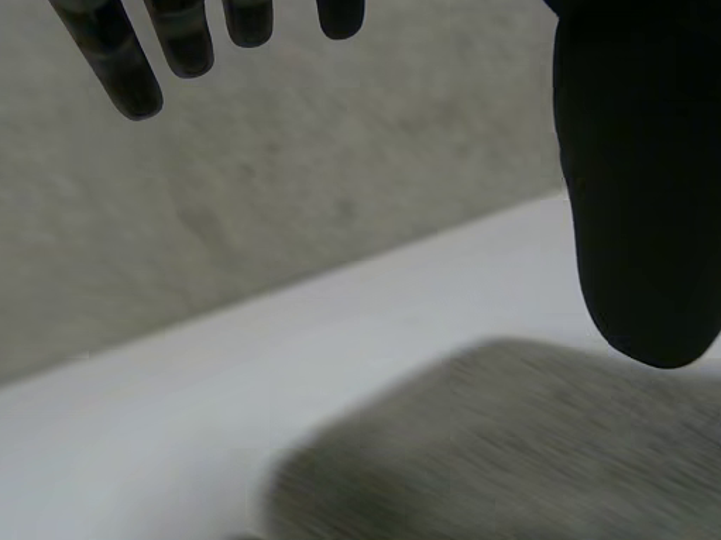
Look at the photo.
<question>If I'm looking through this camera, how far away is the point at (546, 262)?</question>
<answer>0.578 metres</answer>
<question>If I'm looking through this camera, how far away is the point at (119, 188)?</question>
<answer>0.584 metres</answer>
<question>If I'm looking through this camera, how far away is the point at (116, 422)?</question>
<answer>0.432 metres</answer>
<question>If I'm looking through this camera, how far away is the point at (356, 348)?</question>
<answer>0.455 metres</answer>
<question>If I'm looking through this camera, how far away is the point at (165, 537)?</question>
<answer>0.292 metres</answer>
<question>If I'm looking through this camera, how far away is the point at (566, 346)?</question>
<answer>0.388 metres</answer>
